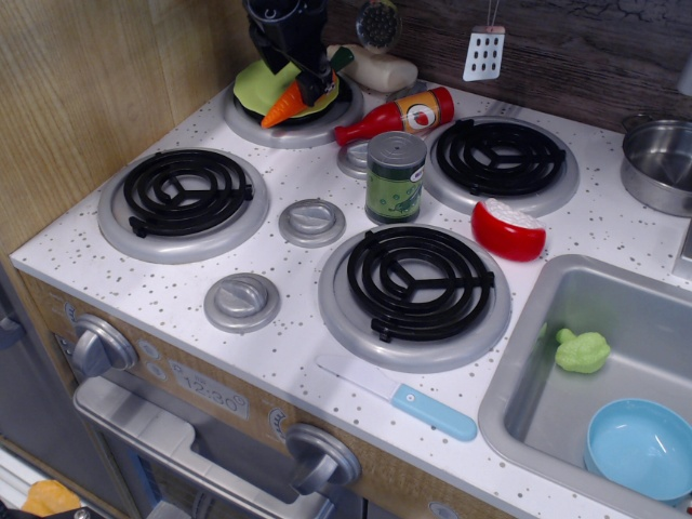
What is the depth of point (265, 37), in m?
0.56
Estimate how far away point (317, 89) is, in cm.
55.4
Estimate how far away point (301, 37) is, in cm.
52.9
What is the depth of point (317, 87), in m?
0.55
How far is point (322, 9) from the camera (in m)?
0.52
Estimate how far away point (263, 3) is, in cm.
48.4
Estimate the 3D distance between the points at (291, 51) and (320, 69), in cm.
3.0
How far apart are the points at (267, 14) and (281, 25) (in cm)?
1.4
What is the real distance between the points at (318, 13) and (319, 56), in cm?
3.3
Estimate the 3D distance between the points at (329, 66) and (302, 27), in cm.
3.7
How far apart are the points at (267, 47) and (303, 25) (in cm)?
6.9
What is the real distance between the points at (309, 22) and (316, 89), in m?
0.06
